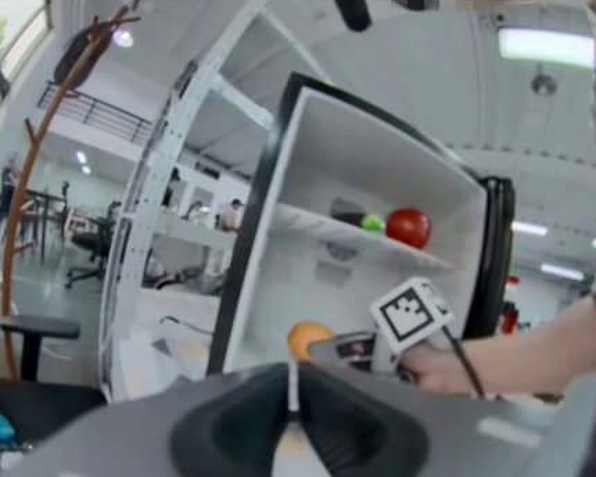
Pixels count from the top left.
1. Looking at this photo, would you say pixel (x=280, y=300) is nearer to the camera than pixel (x=104, y=165)? Write 1 for yes and 0 for no.
1
2. depth of pixel (x=293, y=90)
Give it in mm.
approx. 245 mm
3. Compare the depth of pixel (x=390, y=175) and pixel (x=343, y=257). Which is farther?
pixel (x=343, y=257)
4. Determine the distance from pixel (x=272, y=321) to pixel (x=104, y=165). Give it in mm.
approx. 5683 mm
5. Looking at this photo, what's the depth of pixel (x=272, y=321) (mm)?
approx. 423 mm
6. Say the depth of pixel (x=125, y=348). Give it in mm.
approx. 297 mm
